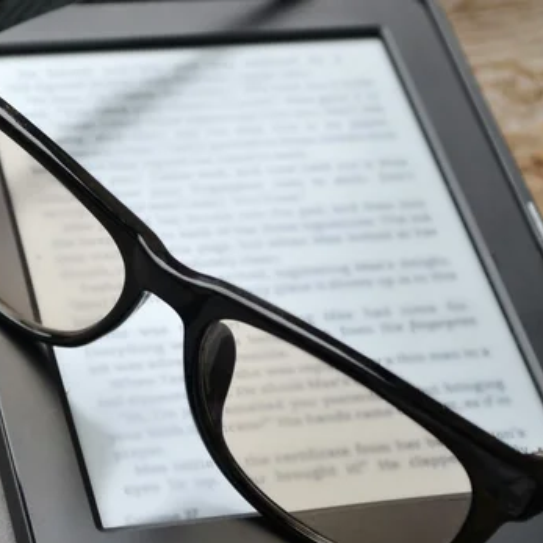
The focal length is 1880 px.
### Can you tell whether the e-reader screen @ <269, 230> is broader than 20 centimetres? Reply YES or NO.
NO

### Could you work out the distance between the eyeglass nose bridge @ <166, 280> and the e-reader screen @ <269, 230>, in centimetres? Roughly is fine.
Looks like 6 centimetres.

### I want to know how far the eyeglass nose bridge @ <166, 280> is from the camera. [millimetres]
It's roughly 341 millimetres from the lens.

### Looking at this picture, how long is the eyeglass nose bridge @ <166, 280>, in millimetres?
Roughly 17 millimetres at its longest.

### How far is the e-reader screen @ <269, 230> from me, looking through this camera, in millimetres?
394 millimetres or so.

